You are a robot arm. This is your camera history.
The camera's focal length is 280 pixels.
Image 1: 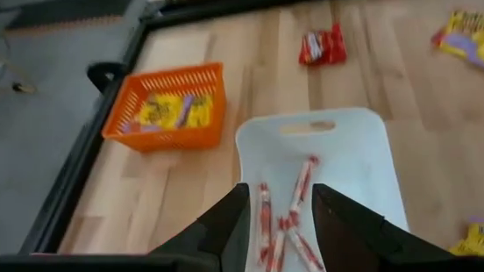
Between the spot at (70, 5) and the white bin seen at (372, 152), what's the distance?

3.575m

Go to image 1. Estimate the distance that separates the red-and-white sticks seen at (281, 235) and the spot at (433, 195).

0.159m

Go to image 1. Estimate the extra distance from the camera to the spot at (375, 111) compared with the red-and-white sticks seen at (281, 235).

0.063m

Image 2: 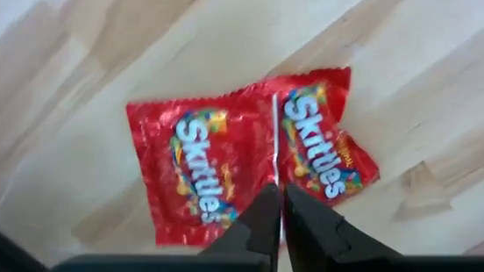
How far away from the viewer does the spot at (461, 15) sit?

0.132m

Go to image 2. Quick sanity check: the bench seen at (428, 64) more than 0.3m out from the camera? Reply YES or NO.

NO

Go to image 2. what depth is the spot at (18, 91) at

0.143m

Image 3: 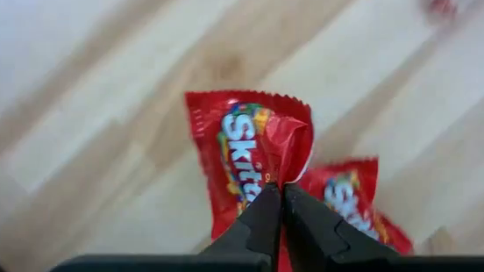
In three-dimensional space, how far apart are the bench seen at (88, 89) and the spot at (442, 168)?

0.212m

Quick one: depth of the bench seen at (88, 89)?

0.166m

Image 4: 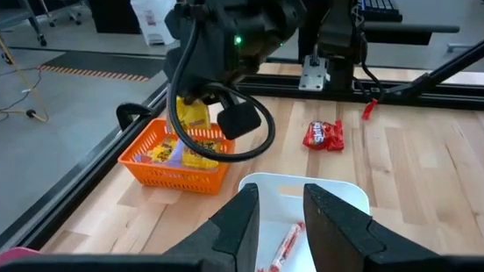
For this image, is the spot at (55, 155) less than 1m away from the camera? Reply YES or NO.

NO

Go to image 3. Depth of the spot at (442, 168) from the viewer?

0.161m

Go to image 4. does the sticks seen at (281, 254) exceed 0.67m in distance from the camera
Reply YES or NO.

NO

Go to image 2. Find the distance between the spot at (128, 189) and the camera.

0.158m

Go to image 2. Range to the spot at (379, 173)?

0.154m

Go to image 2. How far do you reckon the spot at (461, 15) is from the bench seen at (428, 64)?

0.026m

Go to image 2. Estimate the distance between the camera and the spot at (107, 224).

0.165m

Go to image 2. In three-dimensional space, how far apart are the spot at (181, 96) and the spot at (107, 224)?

0.088m

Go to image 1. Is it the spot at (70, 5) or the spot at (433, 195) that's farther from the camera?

The spot at (70, 5)

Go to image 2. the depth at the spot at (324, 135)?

0.135m

